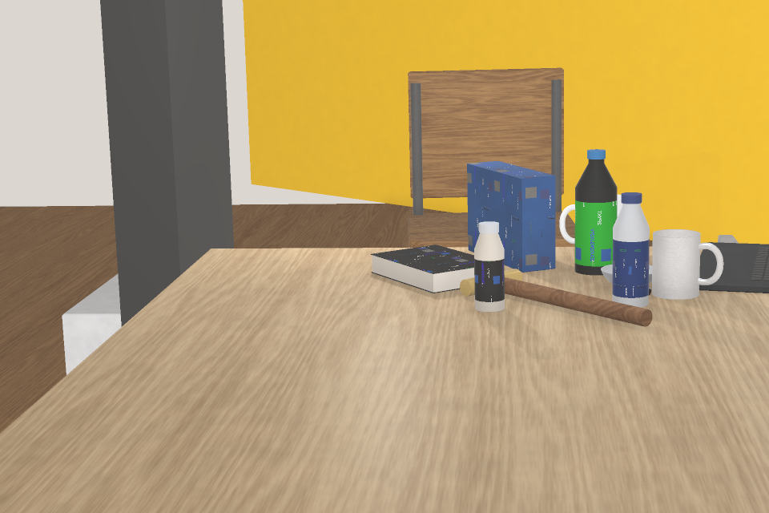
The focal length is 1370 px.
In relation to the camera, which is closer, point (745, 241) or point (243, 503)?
point (243, 503)

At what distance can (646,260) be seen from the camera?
2017 mm

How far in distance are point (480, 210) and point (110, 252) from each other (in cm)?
357.8

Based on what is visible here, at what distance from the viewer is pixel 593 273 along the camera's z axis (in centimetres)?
224.6

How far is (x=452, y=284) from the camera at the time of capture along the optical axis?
216.6cm

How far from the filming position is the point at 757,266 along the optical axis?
7.287 feet

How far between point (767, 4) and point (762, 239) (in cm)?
89.8

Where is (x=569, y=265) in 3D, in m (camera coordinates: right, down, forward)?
(0.315, 0.016, 2.325)

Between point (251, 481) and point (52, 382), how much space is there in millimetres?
2642

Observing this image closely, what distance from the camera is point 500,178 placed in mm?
2324

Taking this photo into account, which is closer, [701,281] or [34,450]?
[34,450]

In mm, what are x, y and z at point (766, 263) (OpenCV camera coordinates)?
(629, 11, 2248)

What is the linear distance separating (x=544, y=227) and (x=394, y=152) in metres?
4.443

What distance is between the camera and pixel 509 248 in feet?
7.598

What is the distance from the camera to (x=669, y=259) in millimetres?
2059

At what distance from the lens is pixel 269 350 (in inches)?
72.50

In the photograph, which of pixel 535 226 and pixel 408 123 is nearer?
pixel 535 226
